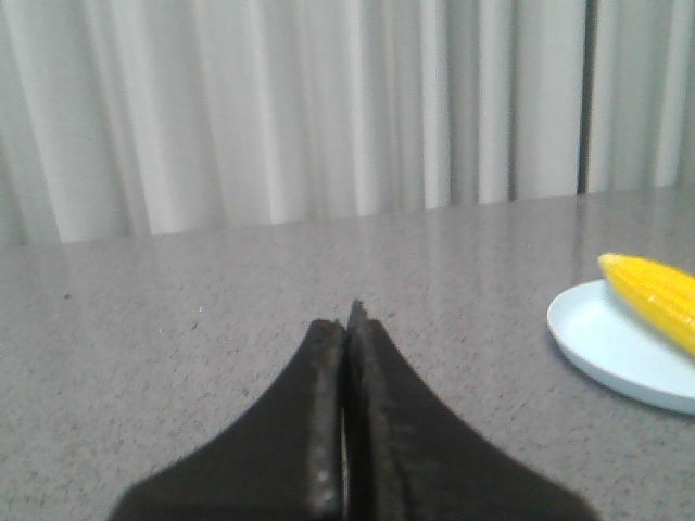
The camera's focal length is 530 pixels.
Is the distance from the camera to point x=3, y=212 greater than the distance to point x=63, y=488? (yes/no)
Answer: yes
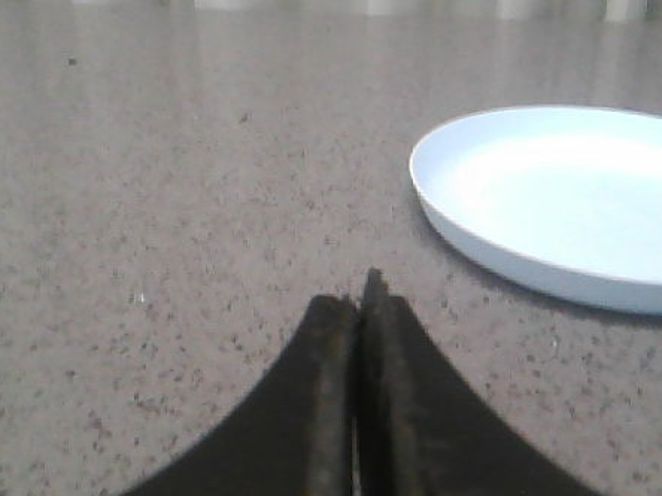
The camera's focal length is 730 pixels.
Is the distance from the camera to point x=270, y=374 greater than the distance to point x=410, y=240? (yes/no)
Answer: no
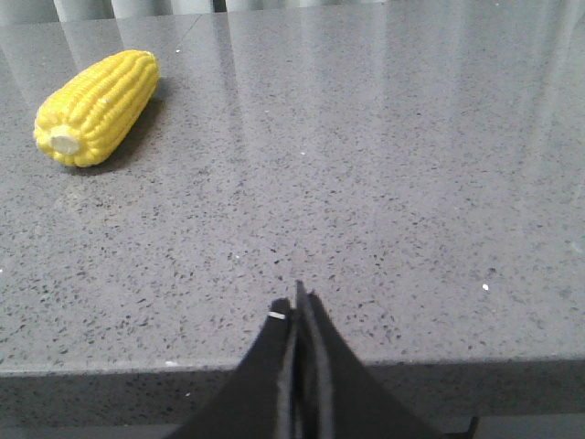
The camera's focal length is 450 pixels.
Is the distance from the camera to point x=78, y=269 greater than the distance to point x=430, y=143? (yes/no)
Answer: no
